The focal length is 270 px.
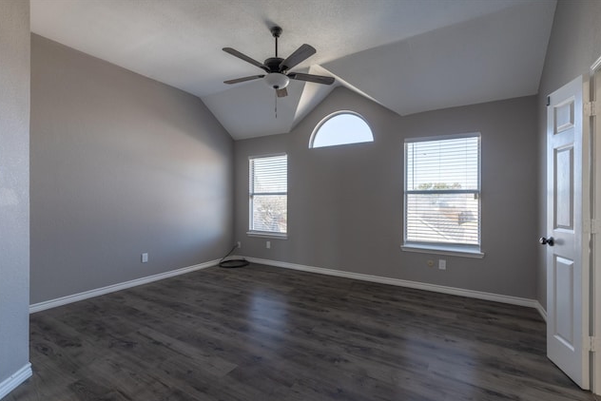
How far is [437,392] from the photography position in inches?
69.9

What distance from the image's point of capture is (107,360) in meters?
2.12

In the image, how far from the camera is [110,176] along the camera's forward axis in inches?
145

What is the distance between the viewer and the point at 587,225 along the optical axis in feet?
5.87

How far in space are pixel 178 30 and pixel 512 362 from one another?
4391mm

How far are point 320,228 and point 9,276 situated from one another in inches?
144

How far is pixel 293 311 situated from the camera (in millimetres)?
3075

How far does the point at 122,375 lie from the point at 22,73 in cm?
222

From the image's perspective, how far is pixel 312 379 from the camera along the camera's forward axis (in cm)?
191

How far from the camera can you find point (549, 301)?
221cm

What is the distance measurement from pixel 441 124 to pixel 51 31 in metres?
4.80

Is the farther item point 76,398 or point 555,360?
point 555,360

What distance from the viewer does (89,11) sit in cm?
264

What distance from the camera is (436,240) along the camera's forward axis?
3.78 meters

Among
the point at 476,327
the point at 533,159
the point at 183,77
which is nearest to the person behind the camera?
the point at 476,327

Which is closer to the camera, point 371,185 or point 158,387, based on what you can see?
point 158,387

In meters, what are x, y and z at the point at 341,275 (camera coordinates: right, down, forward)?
(0.68, 1.22, 4.39)

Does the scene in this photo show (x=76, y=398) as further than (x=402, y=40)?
No

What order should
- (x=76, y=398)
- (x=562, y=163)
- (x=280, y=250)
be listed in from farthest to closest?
(x=280, y=250), (x=562, y=163), (x=76, y=398)

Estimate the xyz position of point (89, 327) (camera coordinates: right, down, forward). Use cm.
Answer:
(-210, 127, 266)

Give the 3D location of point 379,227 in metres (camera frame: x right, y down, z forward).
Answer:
(1.21, 0.41, 4.08)

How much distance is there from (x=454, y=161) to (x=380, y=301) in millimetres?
2130

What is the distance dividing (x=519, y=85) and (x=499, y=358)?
293cm
